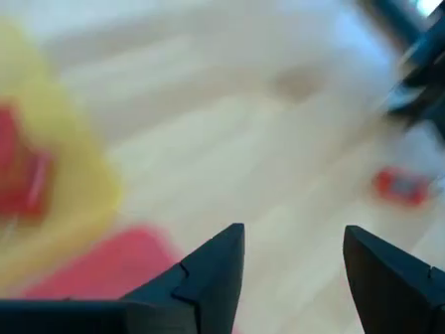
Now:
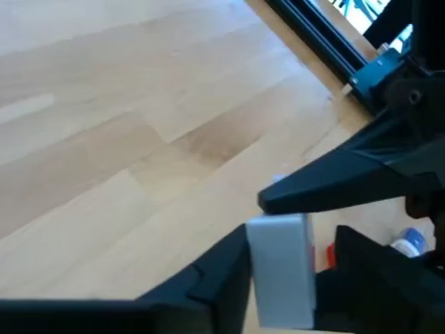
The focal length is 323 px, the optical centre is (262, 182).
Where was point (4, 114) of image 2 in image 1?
[162, 49]
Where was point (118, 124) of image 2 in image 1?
[230, 64]
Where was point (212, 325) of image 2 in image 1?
on the gripper
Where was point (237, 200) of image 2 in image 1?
[311, 127]
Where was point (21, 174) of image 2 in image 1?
[172, 87]
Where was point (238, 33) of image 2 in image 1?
[319, 3]
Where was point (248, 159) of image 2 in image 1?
[321, 100]
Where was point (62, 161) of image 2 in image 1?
[195, 83]
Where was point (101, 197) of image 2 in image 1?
[219, 109]
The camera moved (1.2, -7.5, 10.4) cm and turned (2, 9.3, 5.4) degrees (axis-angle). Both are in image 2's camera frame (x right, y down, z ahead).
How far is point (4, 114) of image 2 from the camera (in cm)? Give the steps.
In image 1: (162, 49)
Lens distortion: too large to triangulate
Depth by eye ≈ 24.9 cm
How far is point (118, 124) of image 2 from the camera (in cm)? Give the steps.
In image 1: (230, 64)
Lens distortion: small
Without the rotation = (230, 64) rotated by (-2, -9.3, -5.4) degrees = (166, 79)
Shift in x = 166 - 118 = 48 px
Pixels from centre = 166 - 262 = -96 px
Depth = (focal length * move right - pixels from centre * move ahead) / shift = (323 * 1.2 - (-96) * 10.4) / 48 = (387.6 - (-998.4)) / 48 = 1386 / 48 = 28.9 cm
